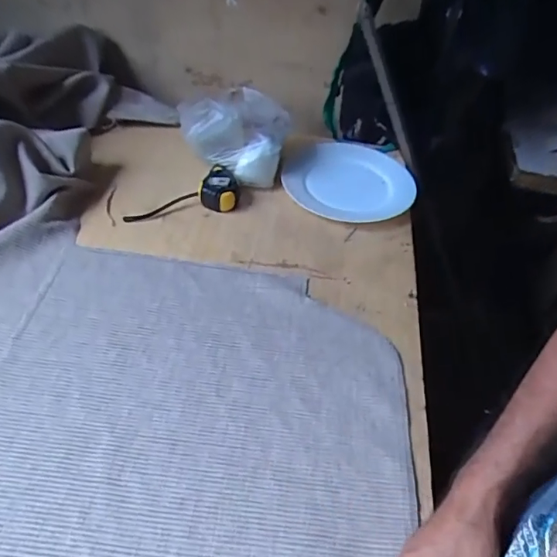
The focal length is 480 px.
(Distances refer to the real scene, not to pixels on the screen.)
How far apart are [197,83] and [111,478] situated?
0.874 meters

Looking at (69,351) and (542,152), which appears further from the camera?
(542,152)

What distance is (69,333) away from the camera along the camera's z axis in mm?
633

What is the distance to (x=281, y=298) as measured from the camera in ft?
2.295

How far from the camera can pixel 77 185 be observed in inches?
31.47

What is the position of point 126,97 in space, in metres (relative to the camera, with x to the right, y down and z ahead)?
(-0.313, -0.372, 0.998)

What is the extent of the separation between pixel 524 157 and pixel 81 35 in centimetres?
99.0

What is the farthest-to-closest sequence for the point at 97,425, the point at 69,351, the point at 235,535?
the point at 69,351
the point at 97,425
the point at 235,535

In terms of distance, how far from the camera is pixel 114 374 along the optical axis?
59.1cm

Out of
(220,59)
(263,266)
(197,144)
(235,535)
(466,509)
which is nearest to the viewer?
(466,509)

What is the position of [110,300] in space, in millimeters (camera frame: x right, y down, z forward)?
(-233, 31, 670)

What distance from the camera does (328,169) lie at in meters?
0.908

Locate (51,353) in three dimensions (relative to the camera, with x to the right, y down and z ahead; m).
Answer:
(-0.285, 0.094, 0.608)

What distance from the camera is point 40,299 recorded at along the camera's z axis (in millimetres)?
664

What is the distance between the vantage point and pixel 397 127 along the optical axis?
0.959 meters

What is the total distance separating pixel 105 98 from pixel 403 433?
0.840 meters

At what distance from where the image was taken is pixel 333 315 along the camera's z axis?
2.268ft

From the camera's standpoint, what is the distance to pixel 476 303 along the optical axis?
1.844 metres

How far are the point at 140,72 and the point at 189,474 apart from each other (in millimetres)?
969

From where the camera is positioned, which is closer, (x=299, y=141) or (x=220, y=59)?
(x=299, y=141)

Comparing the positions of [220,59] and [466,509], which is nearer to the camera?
[466,509]

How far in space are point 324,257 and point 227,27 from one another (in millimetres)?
693

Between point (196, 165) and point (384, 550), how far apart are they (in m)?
0.673
